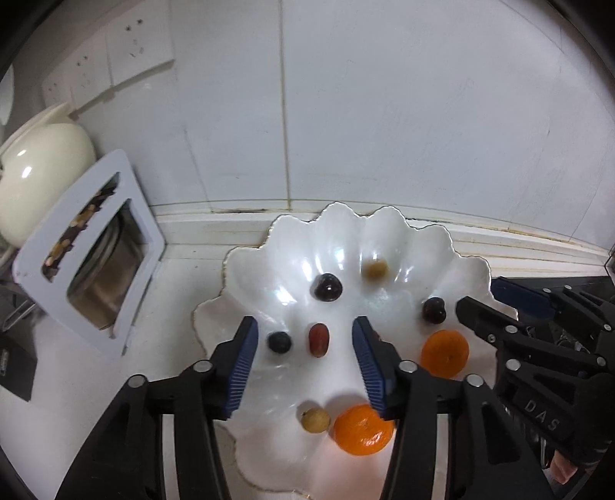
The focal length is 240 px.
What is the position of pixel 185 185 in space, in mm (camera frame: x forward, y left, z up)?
(261, 151, 96)

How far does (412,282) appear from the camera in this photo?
0.822 ft

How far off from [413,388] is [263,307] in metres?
0.166

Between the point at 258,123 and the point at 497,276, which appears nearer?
the point at 258,123

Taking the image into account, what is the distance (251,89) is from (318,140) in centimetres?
8.6

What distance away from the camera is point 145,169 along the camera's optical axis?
0.238 m

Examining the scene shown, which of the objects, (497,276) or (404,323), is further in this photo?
(497,276)

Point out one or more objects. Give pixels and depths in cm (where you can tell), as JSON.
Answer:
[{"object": "red grape", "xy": [318, 339], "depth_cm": 20.3}, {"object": "small brown fruit", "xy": [315, 420], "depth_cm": 15.3}, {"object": "brown round fruit", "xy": [375, 268], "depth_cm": 25.9}, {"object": "blueberry", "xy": [280, 342], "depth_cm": 20.7}, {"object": "white scalloped plate", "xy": [338, 210], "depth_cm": 25.0}, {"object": "cream teapot", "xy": [39, 173]}]

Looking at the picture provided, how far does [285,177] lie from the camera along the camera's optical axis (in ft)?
0.832

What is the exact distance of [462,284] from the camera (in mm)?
216

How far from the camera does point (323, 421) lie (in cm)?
15.3

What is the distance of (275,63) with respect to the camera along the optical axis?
6.13 inches

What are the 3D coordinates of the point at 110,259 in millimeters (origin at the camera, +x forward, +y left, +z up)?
(201, 219, 3)

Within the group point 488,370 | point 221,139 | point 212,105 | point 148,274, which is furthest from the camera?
point 148,274

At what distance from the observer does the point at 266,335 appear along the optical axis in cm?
20.7

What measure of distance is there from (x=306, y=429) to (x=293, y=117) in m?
0.277

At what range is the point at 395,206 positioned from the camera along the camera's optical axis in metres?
0.273

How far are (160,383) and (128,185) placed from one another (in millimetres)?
243
